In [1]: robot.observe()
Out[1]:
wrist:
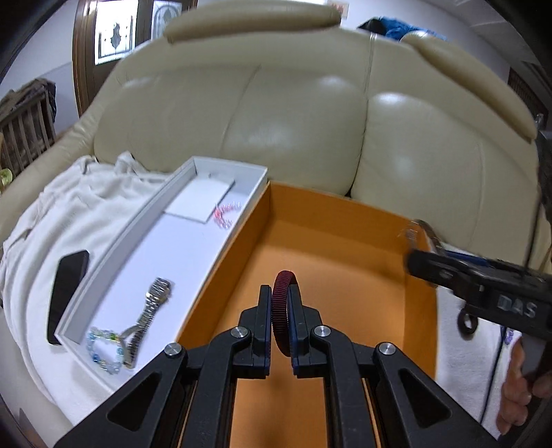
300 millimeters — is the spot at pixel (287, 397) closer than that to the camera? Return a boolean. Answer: true
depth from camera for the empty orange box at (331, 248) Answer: 257 millimeters
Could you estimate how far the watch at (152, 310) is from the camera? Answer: 182 millimeters
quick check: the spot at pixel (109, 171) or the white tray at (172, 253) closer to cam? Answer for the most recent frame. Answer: the white tray at (172, 253)
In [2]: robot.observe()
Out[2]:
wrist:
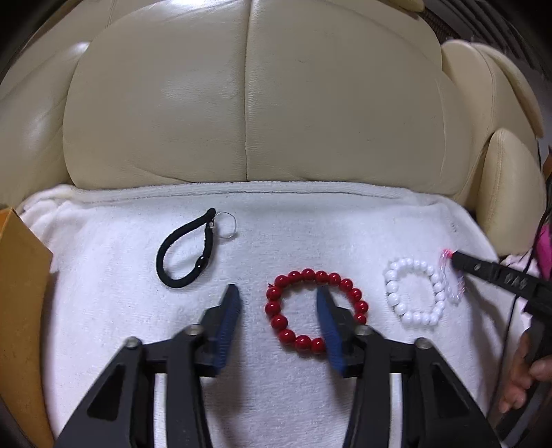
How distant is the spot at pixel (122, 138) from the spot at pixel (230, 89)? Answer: 111 millimeters
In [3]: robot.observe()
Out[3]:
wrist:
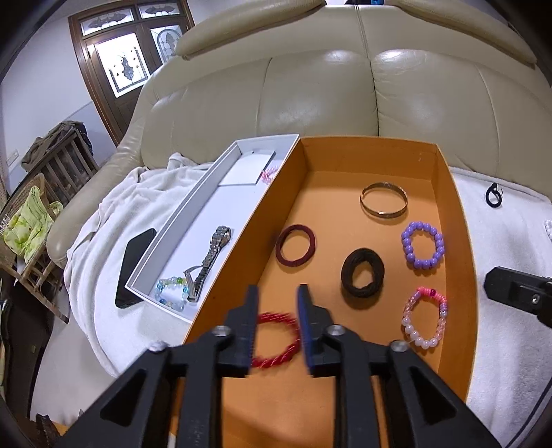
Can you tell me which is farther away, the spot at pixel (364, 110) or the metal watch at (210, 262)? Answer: the spot at pixel (364, 110)
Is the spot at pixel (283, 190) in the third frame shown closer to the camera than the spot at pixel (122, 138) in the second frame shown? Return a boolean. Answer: false
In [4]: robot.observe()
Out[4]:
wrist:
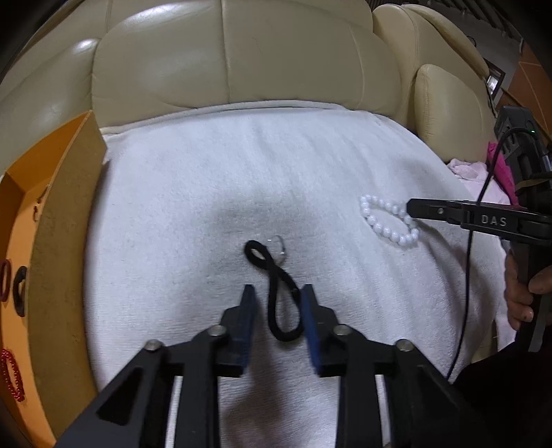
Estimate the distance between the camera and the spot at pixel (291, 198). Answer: 178 millimeters
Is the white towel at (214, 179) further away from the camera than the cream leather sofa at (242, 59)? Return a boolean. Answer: false
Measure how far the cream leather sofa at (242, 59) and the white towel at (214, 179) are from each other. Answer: 225 millimeters
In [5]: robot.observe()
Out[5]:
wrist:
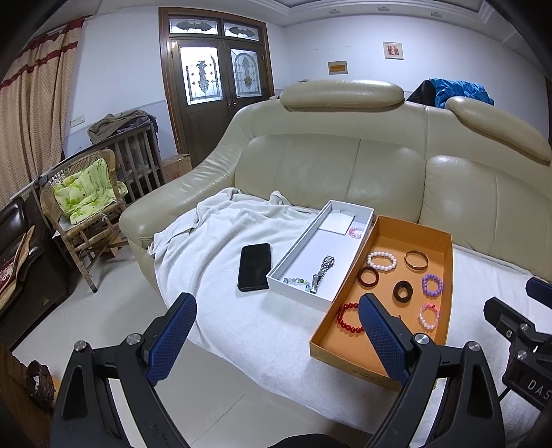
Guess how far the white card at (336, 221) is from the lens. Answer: 573 millimeters
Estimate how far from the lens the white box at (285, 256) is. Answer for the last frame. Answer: 445 millimeters
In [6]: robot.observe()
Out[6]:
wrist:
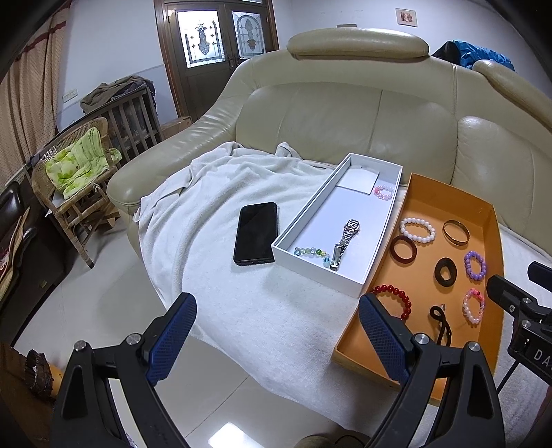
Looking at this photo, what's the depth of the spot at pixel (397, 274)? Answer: 268 millimeters
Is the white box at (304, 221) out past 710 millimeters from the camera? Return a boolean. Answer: false
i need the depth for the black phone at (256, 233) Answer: 365 millimeters
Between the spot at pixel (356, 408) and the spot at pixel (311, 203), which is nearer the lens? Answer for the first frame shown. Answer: the spot at pixel (356, 408)
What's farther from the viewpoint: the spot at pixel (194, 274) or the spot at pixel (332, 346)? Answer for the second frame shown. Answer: the spot at pixel (194, 274)
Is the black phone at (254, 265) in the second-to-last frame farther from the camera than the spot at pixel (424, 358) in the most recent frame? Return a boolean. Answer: true
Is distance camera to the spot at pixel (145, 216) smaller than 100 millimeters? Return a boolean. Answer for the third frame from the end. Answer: false
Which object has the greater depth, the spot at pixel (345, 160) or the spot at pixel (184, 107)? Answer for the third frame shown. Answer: the spot at pixel (184, 107)
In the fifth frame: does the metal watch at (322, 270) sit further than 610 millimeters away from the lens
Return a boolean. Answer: false
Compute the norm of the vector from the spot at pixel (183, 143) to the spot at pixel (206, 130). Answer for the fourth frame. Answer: 38 millimeters
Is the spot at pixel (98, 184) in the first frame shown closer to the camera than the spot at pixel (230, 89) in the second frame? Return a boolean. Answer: false
